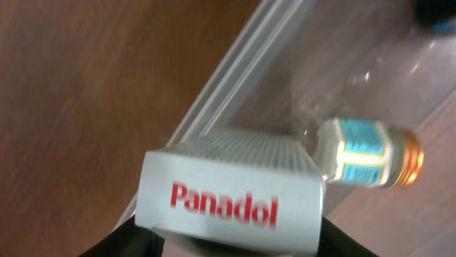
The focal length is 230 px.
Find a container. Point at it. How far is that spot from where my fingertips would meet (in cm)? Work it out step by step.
Where the fingertips would meet: pixel (226, 211), depth ≈ 9.5 cm
Container: pixel (369, 154), depth ≈ 13.5 cm
Forward = object depth - fingertip depth = 13.5 - 9.5 = 4.0 cm
Right of the fingertips ≈ 8.4 cm
Down from the fingertips ≈ -1.9 cm
Total distance = √(forward² + right² + down²) = √(4.0² + 8.4² + (-1.9)²) = 9.5 cm
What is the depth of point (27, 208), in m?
0.249
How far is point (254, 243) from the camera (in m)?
0.060
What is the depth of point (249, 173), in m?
0.063
